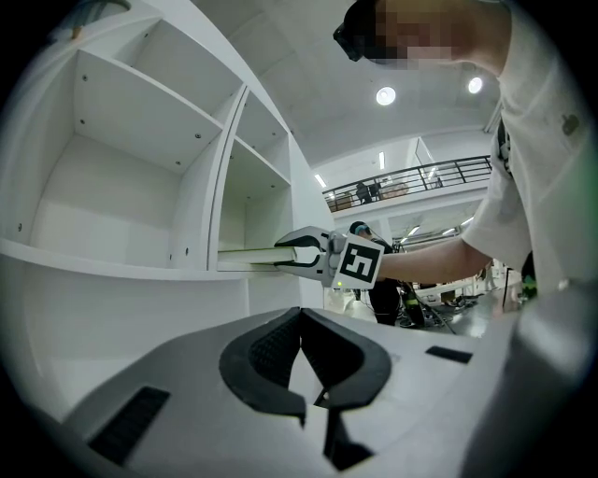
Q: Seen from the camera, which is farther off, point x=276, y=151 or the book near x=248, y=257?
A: point x=276, y=151
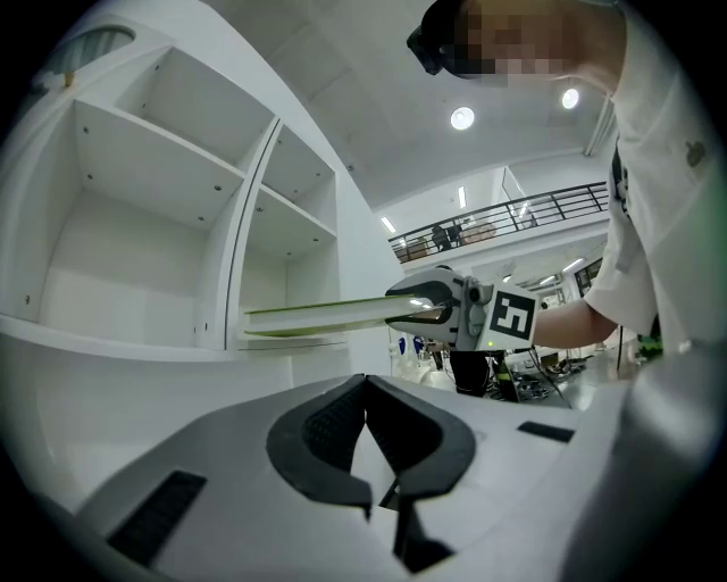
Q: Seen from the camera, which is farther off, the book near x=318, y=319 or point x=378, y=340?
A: point x=378, y=340
